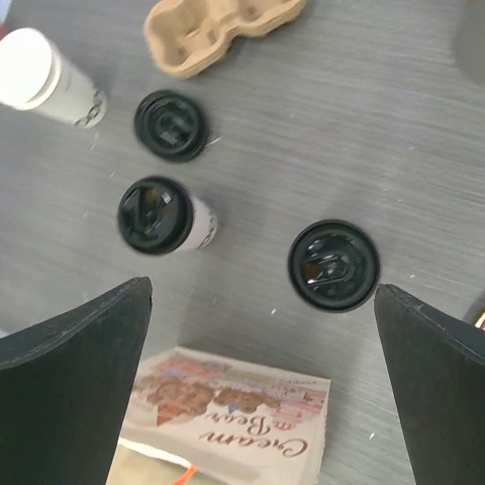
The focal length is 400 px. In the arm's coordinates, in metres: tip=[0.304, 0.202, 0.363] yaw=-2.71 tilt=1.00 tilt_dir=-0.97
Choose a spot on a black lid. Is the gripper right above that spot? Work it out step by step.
Black lid: at (332, 255)
Where the gripper would land: (326, 286)
Offset right in the image ≈ 0.006 m
Offset up in the image ≈ 0.029 m
Image right, in the arm's axes = (cos(yaw), sin(yaw)) = (cos(-2.71), sin(-2.71)) = (-0.908, -0.418)
Image up, in the arm's axes = (-sin(yaw), cos(yaw)) = (0.418, -0.908)
Move = offset right × image right + offset up × image up = 0.006 × (-0.908, -0.418) + 0.029 × (0.418, -0.908) = (0.007, -0.029) m
Target = tip + move = (0.304, 0.202) + (0.007, -0.029) = (0.311, 0.173) m
Length of the move = √(0.007² + (-0.029)²) = 0.030 m
Lined up (within 0.02 m)? 0.030 ≥ 0.02, so no
